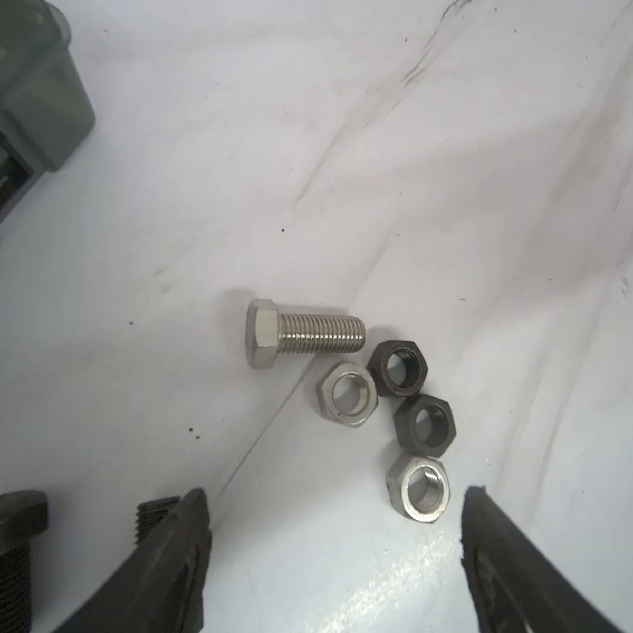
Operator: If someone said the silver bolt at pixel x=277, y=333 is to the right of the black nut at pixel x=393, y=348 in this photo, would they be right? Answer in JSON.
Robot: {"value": "no"}
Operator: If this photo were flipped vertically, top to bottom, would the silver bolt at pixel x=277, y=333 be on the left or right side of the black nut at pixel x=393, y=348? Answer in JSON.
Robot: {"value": "left"}
